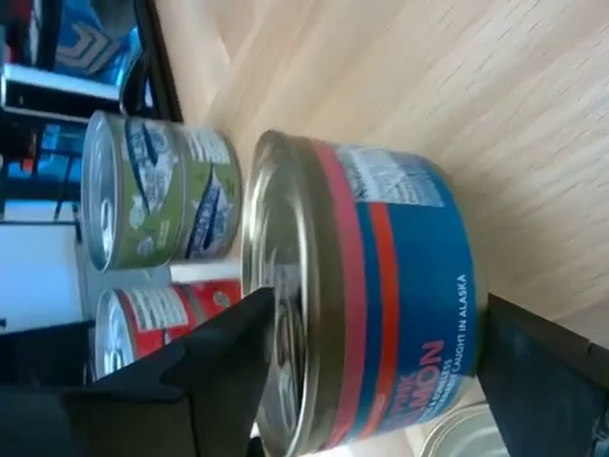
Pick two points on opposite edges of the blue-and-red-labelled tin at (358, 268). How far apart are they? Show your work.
Real size ≈ 6.8 cm
Opposite edges: (345, 145), (376, 433)
Apparent size = √((376 − 345)² + (433 − 145)²) = 290 px
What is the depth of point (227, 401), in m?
0.065
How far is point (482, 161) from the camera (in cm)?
12.4
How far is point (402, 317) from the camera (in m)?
0.085
